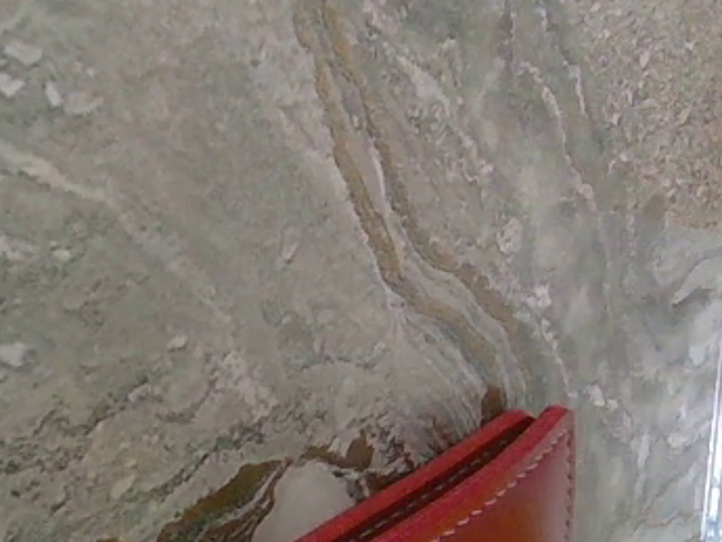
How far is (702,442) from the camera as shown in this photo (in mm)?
208

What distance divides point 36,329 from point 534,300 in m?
0.09

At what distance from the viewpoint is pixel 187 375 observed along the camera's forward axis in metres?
0.09

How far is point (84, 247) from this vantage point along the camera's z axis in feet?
0.24

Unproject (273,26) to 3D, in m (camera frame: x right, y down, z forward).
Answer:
(-0.009, -0.025, 0.086)

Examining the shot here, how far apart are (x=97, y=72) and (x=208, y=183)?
16mm

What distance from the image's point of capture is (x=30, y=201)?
0.07 meters

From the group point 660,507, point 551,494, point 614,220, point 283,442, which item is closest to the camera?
point 283,442

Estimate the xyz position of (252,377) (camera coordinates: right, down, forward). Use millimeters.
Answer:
(-12, 12, 92)

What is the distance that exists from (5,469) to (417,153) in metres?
0.06

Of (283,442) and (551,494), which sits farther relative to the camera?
(551,494)

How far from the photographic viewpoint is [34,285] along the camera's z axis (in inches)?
2.78

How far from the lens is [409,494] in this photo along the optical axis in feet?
0.36

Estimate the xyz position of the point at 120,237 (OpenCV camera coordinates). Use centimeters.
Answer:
(-2.3, -0.3, 7.6)

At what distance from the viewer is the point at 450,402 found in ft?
0.40

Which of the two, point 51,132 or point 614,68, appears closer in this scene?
point 51,132

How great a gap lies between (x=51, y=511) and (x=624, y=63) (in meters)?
0.12

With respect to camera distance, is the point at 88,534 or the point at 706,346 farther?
the point at 706,346

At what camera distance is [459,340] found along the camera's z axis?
0.12 metres

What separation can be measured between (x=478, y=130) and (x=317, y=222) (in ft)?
0.11

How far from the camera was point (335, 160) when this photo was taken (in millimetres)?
96

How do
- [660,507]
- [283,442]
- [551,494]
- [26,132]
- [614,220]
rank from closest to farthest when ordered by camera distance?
[26,132]
[283,442]
[551,494]
[614,220]
[660,507]

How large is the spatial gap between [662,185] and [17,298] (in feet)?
0.43
